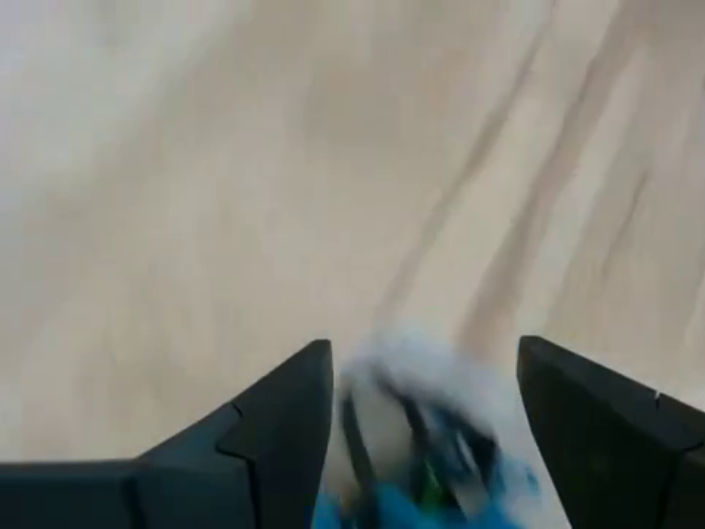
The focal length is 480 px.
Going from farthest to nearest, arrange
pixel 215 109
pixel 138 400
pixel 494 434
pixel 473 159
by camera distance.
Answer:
1. pixel 473 159
2. pixel 215 109
3. pixel 494 434
4. pixel 138 400

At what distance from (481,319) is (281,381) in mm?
220

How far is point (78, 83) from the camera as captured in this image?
284 mm

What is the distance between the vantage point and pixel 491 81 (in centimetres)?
33.9

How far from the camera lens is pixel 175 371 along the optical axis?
9.70 inches

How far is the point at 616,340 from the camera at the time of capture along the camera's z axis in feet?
0.97

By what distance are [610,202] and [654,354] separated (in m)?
0.11

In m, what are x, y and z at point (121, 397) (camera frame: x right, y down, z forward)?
(-0.113, 0.065, 0.238)

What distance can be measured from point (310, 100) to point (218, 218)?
0.10m

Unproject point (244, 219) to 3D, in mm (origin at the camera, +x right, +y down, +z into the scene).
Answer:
(-61, -26, 276)

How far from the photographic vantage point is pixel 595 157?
335 millimetres

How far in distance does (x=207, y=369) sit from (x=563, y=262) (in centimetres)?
22.7

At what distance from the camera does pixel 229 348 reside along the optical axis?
0.834ft

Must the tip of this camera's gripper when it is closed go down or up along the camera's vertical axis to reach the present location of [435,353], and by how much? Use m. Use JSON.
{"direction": "down", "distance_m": 0.031}

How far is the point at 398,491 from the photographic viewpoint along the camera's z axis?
0.797ft

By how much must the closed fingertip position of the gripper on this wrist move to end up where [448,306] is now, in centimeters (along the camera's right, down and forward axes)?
(4.2, 0.5, 17.4)

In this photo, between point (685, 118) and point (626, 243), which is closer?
point (626, 243)

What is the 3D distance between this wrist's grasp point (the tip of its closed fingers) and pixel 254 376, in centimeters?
16.3

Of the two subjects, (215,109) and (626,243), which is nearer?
(215,109)

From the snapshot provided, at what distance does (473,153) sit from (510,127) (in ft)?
0.13

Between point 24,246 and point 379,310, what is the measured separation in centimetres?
18.9

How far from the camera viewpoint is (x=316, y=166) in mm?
294

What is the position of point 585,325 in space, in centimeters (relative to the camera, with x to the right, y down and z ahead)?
(14.8, 3.9, 29.4)

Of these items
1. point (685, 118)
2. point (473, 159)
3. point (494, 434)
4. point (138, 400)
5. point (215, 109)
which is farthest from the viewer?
point (685, 118)

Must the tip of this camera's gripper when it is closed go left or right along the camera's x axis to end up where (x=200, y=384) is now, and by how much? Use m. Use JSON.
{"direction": "left", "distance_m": 0.093}

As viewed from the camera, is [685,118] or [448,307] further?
[685,118]

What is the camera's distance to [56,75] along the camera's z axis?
283mm
